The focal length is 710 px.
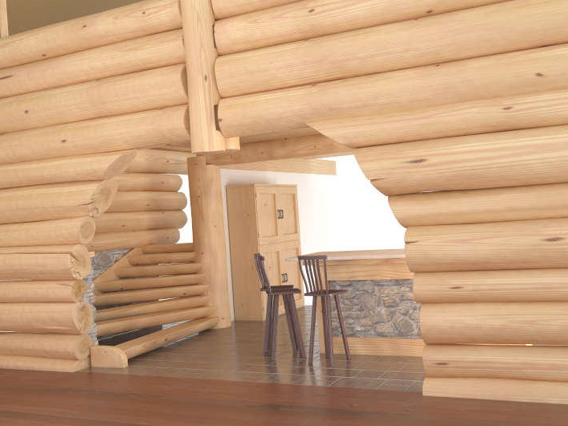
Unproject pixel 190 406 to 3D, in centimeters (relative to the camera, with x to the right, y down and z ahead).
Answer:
(-93, 191, 697)

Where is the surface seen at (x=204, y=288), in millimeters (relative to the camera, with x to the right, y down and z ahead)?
(-1333, 1271, 11850)

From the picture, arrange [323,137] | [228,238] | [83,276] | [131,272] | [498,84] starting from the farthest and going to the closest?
[228,238] → [131,272] → [323,137] → [83,276] → [498,84]

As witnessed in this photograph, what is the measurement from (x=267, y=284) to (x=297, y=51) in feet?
10.00

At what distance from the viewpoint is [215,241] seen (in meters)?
12.0

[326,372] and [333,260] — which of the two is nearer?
[326,372]

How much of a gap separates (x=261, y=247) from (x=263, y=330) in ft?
5.65

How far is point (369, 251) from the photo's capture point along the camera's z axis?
9614 millimetres

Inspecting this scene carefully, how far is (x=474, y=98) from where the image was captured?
6.85 m

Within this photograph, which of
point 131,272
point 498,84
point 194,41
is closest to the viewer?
point 498,84

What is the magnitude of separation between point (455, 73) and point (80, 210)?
4895 mm

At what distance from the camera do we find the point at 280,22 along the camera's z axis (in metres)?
7.66

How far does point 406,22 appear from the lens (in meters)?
7.14

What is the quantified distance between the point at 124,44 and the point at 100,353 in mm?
3940

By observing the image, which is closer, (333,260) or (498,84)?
(498,84)

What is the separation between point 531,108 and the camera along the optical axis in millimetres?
6596

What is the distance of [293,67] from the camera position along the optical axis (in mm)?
7564

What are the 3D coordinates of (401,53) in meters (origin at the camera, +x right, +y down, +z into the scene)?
(1.14, -1.56, 7.09)

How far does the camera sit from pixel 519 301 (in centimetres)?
675

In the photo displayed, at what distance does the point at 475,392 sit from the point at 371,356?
227 cm

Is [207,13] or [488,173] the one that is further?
[207,13]

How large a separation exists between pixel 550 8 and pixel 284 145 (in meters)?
5.41

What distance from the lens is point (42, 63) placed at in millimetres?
9179
